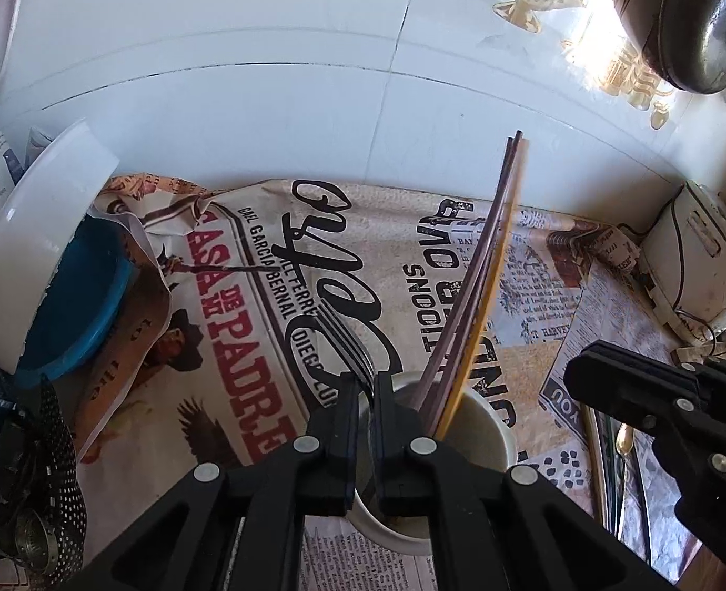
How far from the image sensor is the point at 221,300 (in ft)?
0.870

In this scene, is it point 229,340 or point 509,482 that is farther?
point 229,340

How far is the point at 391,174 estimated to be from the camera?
0.311 m

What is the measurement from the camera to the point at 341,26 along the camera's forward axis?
0.182m

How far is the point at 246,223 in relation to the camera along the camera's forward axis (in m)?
0.304

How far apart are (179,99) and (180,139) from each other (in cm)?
3.9

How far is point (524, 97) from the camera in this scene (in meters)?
0.248

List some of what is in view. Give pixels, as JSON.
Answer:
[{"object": "fork", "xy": [348, 345]}, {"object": "blue-lidded white tub", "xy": [48, 257]}]

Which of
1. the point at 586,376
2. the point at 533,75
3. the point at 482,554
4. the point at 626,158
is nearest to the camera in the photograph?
the point at 482,554

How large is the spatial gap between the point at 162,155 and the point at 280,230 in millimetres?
145

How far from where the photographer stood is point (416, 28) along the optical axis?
190 millimetres

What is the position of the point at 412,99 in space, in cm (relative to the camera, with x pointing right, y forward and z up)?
(4.3, 24.7, 17.3)

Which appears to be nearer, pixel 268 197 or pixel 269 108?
pixel 269 108

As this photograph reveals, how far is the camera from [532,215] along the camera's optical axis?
0.347 metres

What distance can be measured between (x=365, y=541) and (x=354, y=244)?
0.272 m

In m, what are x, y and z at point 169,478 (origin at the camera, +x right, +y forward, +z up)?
(-0.139, 0.172, -0.128)

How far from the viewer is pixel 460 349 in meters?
0.134

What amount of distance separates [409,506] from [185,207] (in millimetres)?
283
